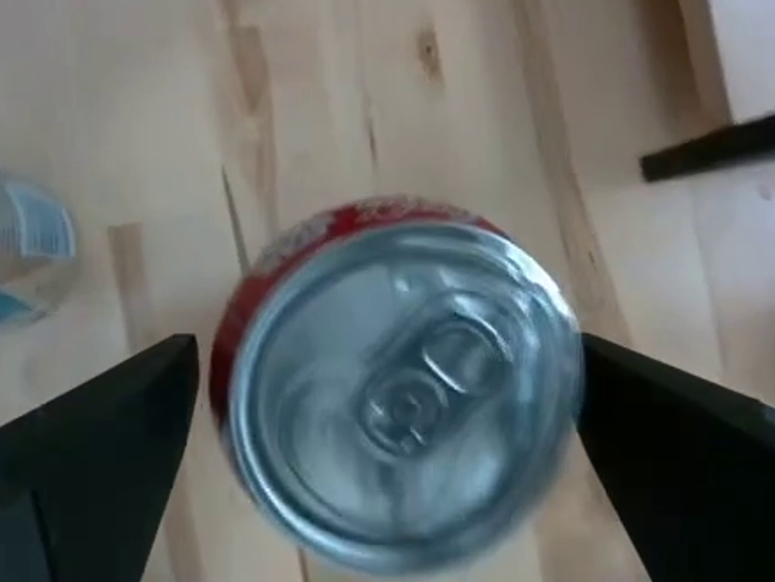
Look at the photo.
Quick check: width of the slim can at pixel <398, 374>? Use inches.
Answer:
2.3 inches.
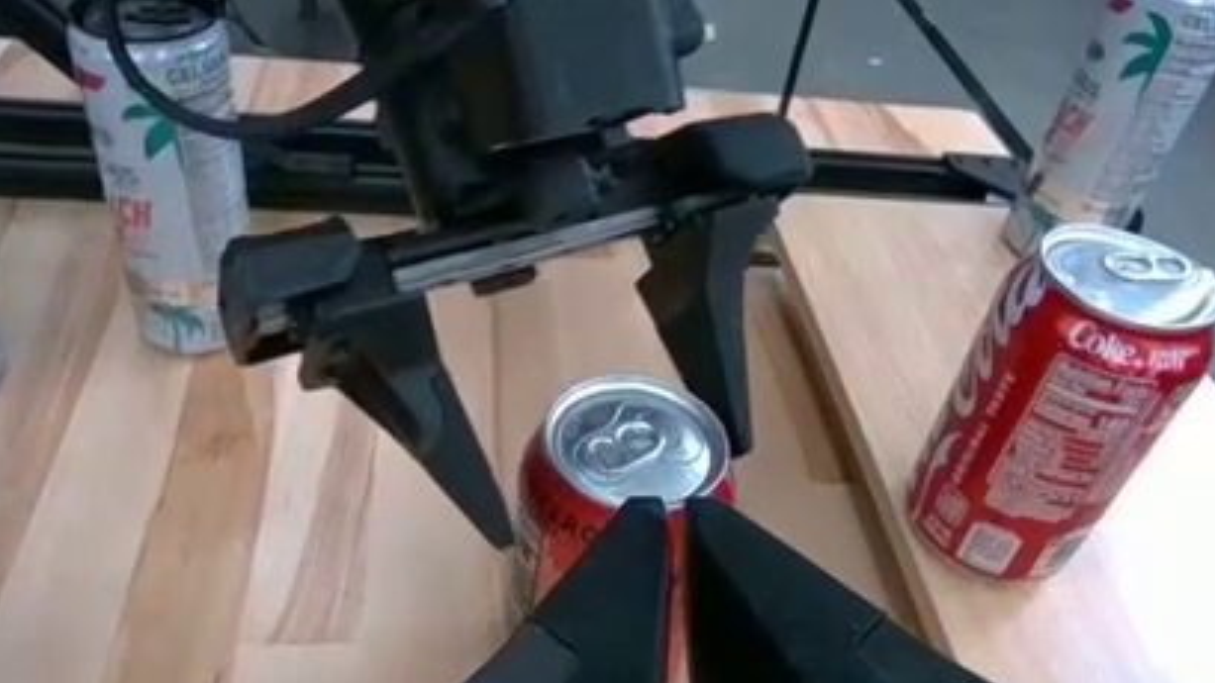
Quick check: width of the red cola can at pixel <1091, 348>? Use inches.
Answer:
2.5 inches.
